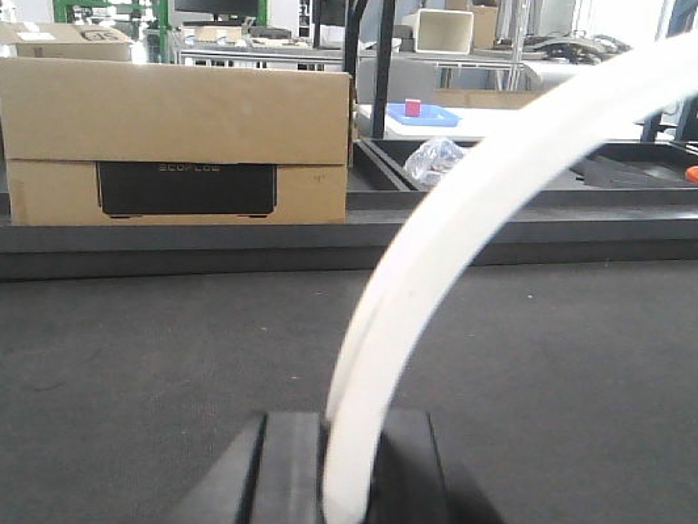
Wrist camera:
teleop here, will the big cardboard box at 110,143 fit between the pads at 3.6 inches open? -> No
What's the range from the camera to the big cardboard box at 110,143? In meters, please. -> ~0.86 meters
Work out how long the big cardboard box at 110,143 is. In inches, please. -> ~18 inches
